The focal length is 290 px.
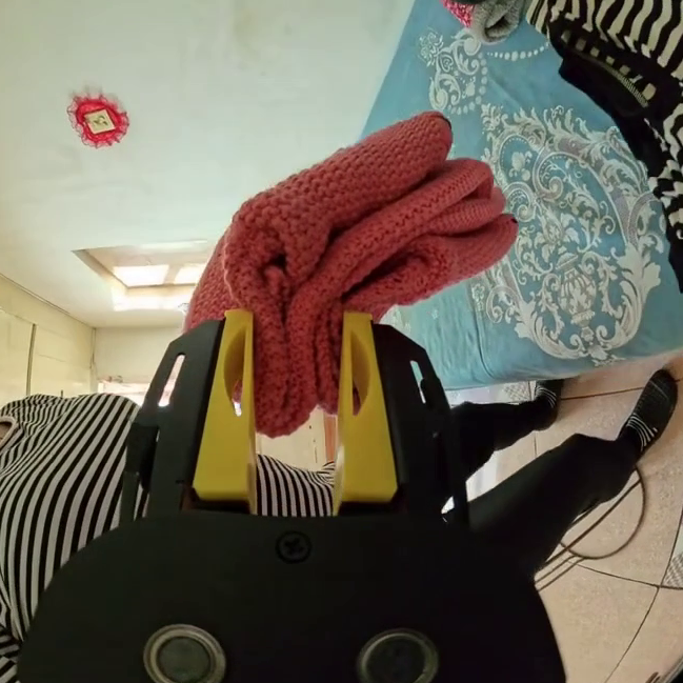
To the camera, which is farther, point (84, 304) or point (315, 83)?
point (84, 304)

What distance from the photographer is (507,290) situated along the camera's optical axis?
0.476 metres

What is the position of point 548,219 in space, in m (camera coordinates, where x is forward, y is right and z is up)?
(0.369, 0.323, 0.174)

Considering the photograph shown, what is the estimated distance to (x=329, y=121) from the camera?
0.892 meters

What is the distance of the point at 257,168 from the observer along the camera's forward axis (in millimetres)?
1085

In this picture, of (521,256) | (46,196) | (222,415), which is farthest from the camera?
(46,196)

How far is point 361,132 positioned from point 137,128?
857 millimetres

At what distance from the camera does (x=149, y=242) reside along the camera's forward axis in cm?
147.6

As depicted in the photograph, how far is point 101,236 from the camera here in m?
1.287

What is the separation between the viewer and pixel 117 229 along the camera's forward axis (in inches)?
49.96

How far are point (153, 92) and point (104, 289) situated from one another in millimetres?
2043

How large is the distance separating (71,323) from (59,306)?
0.329 metres

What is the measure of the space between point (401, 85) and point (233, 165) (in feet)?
2.467

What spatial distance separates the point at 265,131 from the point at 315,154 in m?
0.237

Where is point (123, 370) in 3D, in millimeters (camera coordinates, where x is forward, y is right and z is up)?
(2956, -2632, -409)

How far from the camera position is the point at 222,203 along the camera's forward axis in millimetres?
1275

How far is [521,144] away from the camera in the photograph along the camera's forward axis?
0.376 meters

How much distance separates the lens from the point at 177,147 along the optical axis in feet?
2.850

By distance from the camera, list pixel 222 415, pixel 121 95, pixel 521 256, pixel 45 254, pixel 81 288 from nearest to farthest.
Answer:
1. pixel 222 415
2. pixel 521 256
3. pixel 121 95
4. pixel 45 254
5. pixel 81 288

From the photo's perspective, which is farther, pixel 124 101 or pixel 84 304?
pixel 84 304

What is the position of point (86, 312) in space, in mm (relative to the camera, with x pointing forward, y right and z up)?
(2394, -2723, 274)

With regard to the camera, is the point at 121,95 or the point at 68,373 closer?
the point at 121,95

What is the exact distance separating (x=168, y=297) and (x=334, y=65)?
2.360 meters
